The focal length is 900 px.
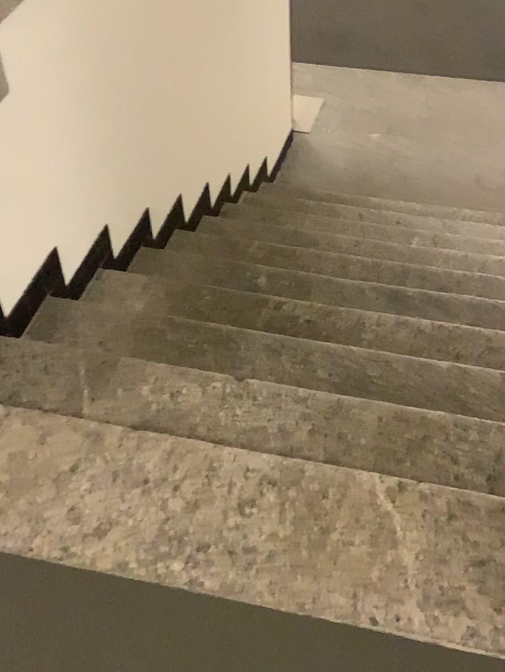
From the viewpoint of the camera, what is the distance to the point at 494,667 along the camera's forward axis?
4.60 ft

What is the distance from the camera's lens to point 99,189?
275cm

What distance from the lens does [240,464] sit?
170 centimetres

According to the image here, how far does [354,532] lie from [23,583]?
564 millimetres

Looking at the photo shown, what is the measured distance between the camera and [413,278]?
3.12 metres

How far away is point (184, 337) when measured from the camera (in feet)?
7.84

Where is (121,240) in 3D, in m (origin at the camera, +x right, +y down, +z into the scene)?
(-0.44, -0.32, 3.00)

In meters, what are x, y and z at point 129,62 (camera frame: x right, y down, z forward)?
(-0.39, -0.86, 2.79)

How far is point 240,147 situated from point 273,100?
74 cm

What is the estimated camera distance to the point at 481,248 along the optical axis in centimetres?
364

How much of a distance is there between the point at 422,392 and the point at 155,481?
2.58ft

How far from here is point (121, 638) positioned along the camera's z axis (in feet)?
4.85

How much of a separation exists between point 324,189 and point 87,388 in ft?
8.62

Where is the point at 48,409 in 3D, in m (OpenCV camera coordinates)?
(-0.43, 0.15, 1.93)

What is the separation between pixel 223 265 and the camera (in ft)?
10.1

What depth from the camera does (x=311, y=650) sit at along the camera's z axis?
144cm
